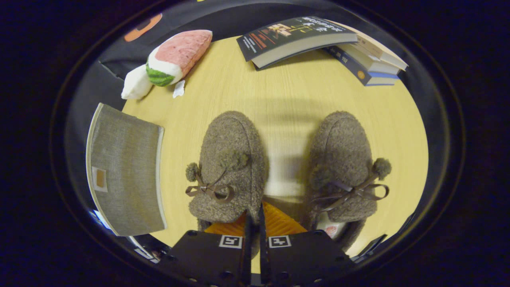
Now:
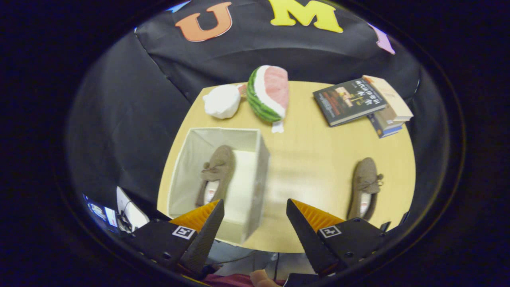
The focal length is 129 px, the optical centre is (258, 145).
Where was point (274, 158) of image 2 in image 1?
[167, 131]
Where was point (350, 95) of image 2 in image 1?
[289, 27]
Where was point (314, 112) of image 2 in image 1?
[235, 59]
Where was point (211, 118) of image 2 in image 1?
[136, 103]
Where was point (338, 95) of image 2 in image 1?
[270, 31]
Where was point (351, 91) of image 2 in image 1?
[292, 24]
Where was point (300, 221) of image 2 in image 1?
on the gripper
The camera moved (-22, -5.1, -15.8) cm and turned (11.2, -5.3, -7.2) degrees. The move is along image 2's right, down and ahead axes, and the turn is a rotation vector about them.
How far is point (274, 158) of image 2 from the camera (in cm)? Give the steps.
Same point in image 1: (167, 131)
Lens distortion: too large to triangulate
Depth by eye ~ 39.9 cm
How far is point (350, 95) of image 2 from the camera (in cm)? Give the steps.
Same point in image 1: (289, 27)
Lens distortion: too large to triangulate
Depth by eye ~ 35.1 cm
